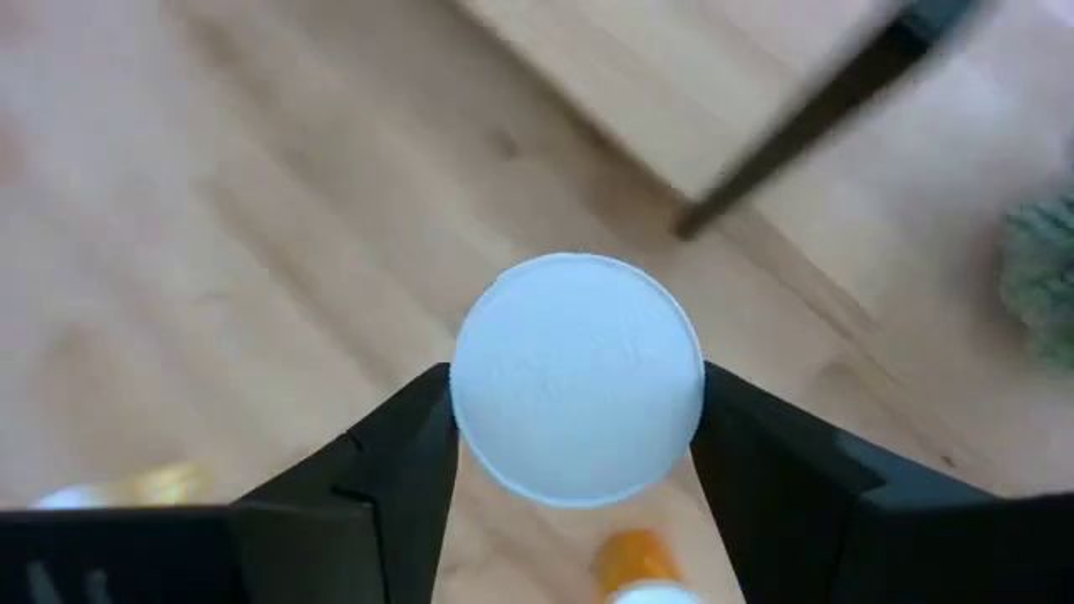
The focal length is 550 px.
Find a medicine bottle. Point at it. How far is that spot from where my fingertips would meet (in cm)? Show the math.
Where the fingertips would meet: at (587, 390), depth ≈ 10.9 cm
Medicine bottle: at (578, 400), depth ≈ 9.1 cm
Forward = object depth - fingertip depth = 9.1 - 10.9 = -1.8 cm
Right of the fingertips ≈ -0.3 cm
Down from the fingertips ≈ -0.1 cm
Total distance = √(forward² + right² + down²) = √((-1.8)² + (-0.3)² + (-0.1)²) = 1.8 cm
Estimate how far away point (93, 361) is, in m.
0.275
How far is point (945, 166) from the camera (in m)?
0.248
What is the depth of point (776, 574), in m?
0.075
